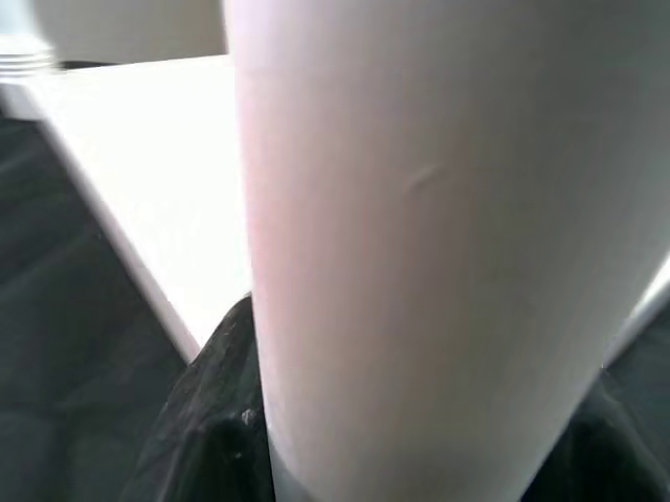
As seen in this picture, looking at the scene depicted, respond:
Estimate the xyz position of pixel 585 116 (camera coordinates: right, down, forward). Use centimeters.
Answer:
(2.5, -1.3, 4.2)

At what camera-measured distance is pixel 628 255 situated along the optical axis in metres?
0.051

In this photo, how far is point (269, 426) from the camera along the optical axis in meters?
0.062

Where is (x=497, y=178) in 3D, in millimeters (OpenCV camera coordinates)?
(17, -7, 44)

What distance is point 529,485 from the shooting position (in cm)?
6.3

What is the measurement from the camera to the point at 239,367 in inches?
2.47

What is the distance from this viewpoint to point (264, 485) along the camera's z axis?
0.060 meters

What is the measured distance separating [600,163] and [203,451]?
5.8cm

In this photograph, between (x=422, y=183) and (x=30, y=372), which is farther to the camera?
(x=30, y=372)

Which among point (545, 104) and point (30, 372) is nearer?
point (545, 104)

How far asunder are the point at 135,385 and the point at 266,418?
10.9 cm

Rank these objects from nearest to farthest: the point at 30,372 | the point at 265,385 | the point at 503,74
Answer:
1. the point at 503,74
2. the point at 265,385
3. the point at 30,372

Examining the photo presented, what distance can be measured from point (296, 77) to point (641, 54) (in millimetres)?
34

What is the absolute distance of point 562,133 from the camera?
0.139ft

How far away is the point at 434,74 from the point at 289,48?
1.6 cm

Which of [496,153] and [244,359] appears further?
[244,359]

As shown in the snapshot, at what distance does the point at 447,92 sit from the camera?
0.042 m

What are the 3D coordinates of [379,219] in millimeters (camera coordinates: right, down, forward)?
(5, -3, 49)

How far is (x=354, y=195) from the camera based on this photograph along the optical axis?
48 millimetres

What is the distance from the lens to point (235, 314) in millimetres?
74

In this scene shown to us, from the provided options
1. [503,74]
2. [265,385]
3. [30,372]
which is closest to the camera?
[503,74]
